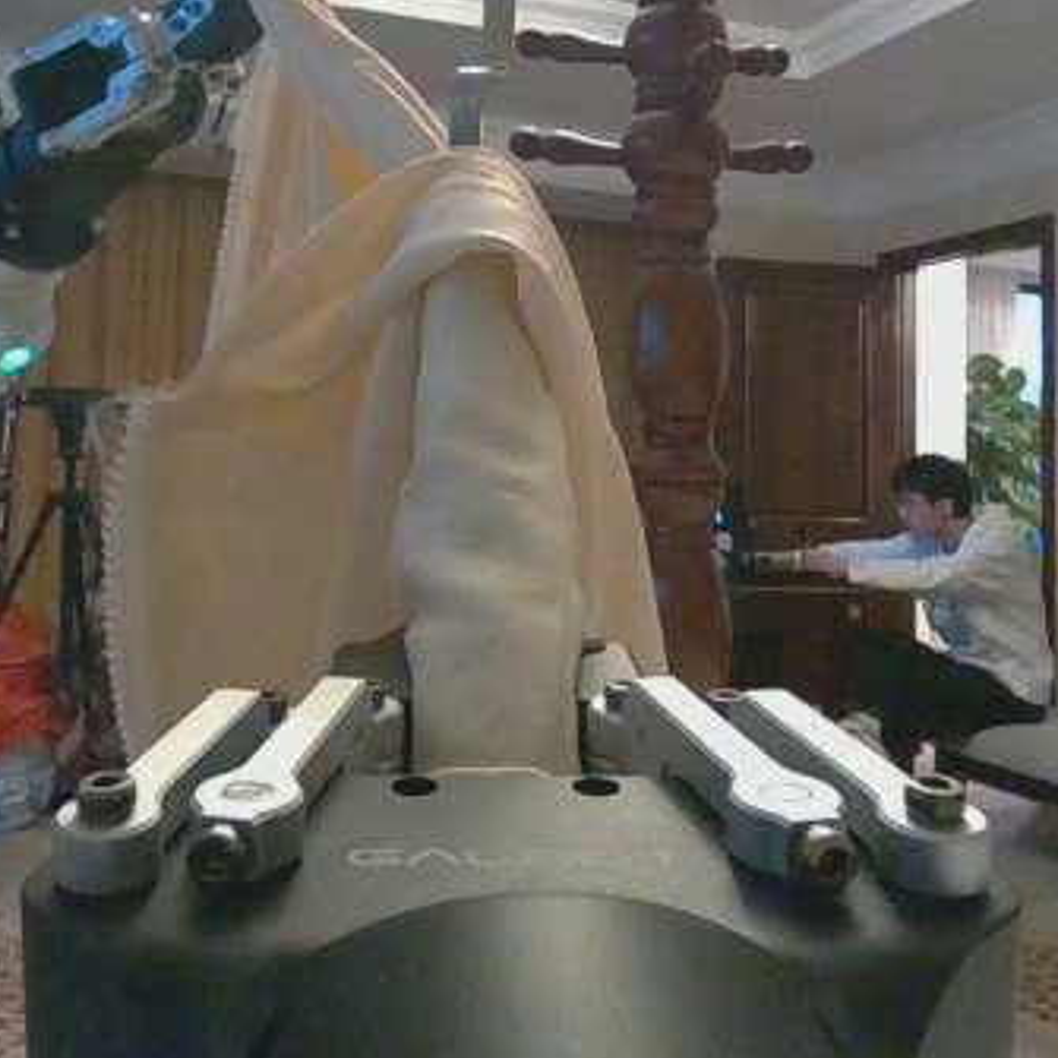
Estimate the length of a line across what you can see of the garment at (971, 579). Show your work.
Real span: about 41.3 cm
Edges: (936, 628), (1016, 519)
Span in the image = sqrt((1016 - 936)^2 + (628 - 519)^2) = 135 px
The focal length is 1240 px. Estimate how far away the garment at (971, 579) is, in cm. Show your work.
Depth = focal length * real span / span in the image = 1240 * 41.3 / 135 = 379.3 cm
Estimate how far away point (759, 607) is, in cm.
364.9
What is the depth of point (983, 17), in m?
3.726
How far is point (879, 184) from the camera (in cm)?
544.2
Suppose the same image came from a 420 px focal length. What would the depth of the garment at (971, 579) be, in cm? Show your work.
Depth = focal length * real span / span in the image = 420 * 41.3 / 135 = 128.5 cm
